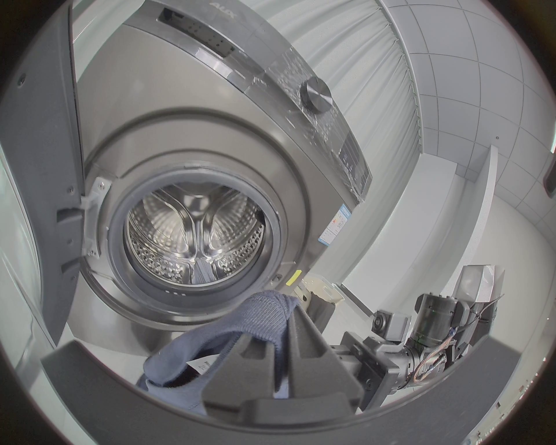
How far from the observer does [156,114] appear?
122mm

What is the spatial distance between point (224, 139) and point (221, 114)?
33mm

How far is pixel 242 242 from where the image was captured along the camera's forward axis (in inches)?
23.02

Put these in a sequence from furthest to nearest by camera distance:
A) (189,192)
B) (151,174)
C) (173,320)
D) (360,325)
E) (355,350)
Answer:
(360,325) → (189,192) → (173,320) → (151,174) → (355,350)

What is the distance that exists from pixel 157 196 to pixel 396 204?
9.249ft

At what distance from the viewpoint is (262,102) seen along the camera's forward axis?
16.8 centimetres

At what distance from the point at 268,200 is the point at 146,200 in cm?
42.2

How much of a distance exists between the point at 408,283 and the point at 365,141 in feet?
6.574

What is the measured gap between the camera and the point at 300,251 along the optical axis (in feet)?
1.184

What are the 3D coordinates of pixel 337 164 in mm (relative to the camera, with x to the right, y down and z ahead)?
(119, -115, 276)

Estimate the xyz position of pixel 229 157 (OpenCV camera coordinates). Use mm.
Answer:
(-68, -92, 198)

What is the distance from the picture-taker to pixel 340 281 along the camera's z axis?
222.7 centimetres

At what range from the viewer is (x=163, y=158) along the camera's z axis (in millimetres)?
155

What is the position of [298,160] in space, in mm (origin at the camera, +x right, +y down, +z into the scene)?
(34, -103, 239)

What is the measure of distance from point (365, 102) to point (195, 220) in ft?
4.761

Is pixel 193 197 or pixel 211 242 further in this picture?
pixel 211 242

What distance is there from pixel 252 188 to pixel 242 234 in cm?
39.3

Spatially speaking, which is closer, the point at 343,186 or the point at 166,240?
the point at 343,186

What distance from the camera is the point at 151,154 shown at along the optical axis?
145 millimetres

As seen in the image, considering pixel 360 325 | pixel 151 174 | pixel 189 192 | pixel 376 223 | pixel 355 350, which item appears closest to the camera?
pixel 355 350

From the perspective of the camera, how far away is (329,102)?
7.78 inches

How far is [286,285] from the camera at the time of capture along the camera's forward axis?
39.6 centimetres
